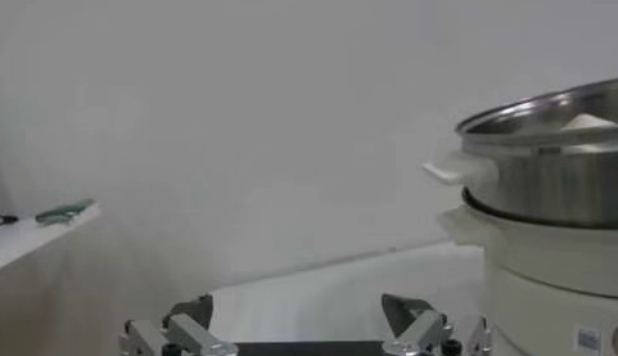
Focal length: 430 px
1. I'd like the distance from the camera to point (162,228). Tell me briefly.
74.5 cm, roughly.
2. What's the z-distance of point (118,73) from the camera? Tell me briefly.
Roughly 70.4 cm from the viewpoint.
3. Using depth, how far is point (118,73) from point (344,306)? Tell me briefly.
52.8 cm or so.
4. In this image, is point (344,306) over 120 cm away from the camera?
Nope
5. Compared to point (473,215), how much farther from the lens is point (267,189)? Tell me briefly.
31.5 cm behind.
